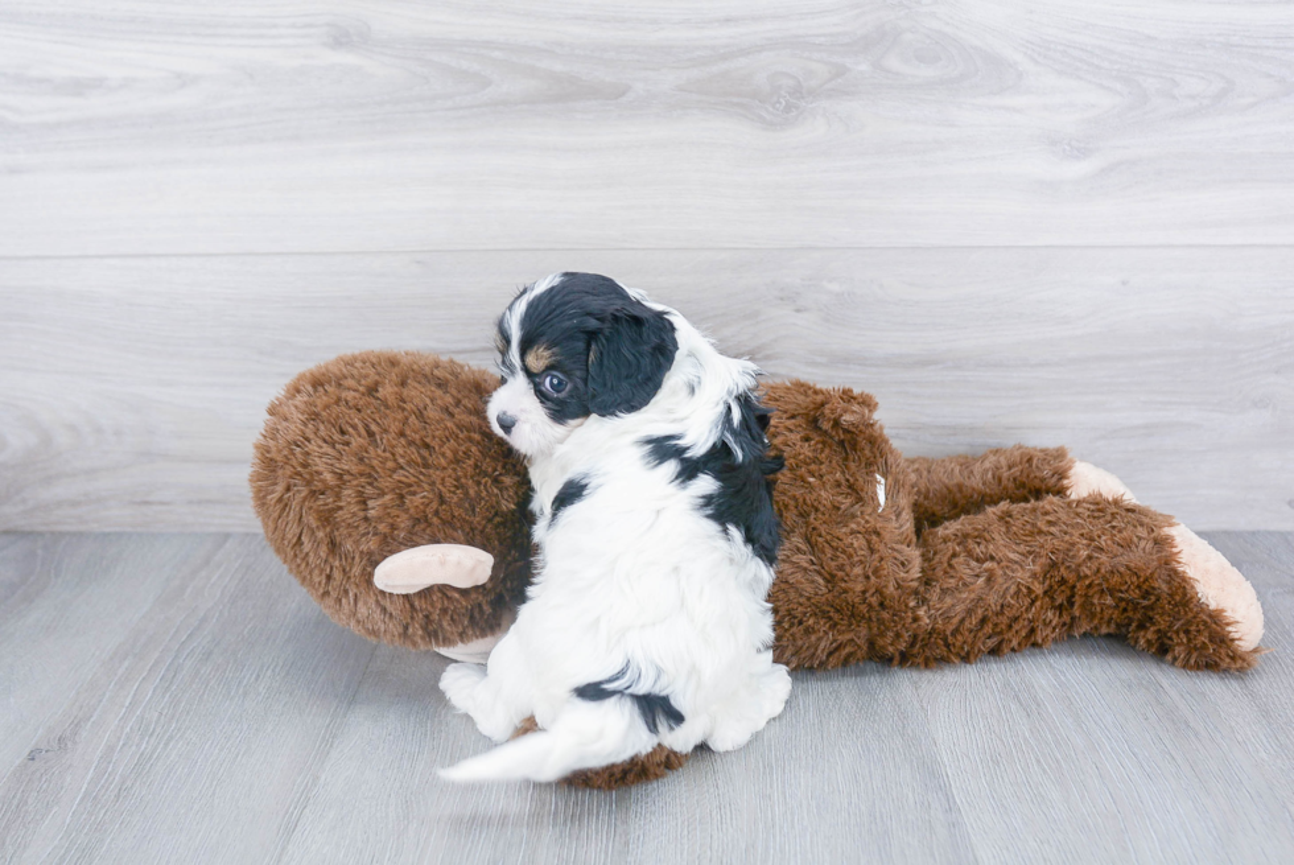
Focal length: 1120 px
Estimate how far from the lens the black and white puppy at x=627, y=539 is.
54.8 cm
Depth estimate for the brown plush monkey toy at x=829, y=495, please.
65.0 cm
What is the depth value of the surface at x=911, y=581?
64.4 cm
